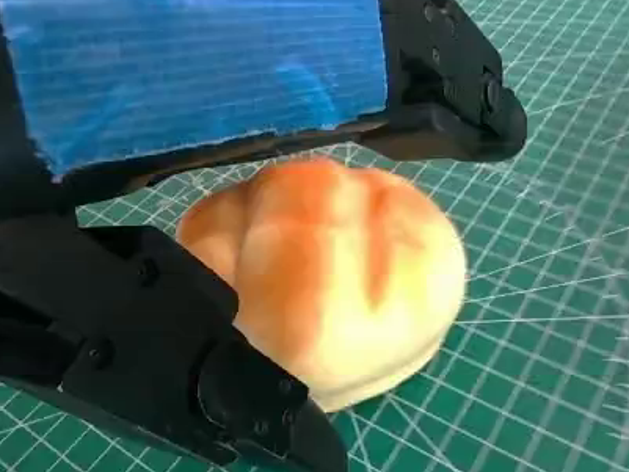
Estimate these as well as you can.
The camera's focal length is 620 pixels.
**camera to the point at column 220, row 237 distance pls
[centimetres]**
Approximately 15.2cm.

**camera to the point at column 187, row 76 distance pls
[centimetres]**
Approximately 6.6cm.

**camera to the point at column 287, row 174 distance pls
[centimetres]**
Approximately 15.8cm.

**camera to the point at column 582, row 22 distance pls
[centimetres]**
Approximately 27.7cm.

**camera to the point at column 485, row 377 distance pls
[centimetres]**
Approximately 16.3cm.

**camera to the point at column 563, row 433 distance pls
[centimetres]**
Approximately 14.7cm.

